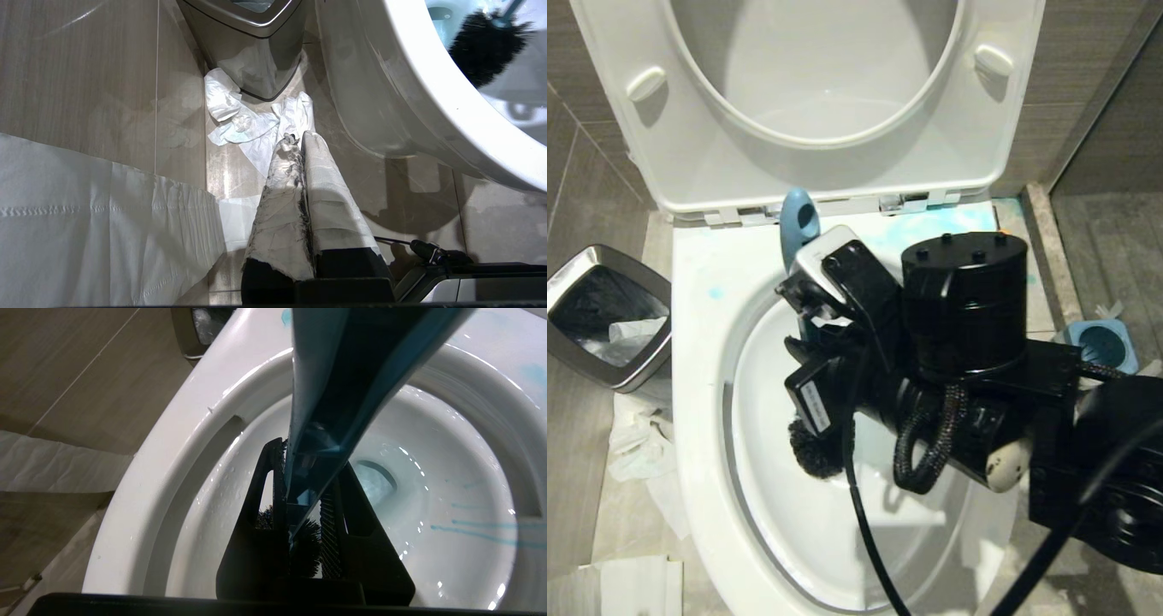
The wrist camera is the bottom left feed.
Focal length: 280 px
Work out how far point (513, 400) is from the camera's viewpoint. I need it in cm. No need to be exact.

20 cm

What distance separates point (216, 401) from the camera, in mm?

234 mm

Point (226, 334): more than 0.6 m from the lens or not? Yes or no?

no

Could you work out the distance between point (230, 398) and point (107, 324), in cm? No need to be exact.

36 cm

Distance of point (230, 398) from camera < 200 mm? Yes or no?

no

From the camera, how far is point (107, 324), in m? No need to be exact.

0.45 m

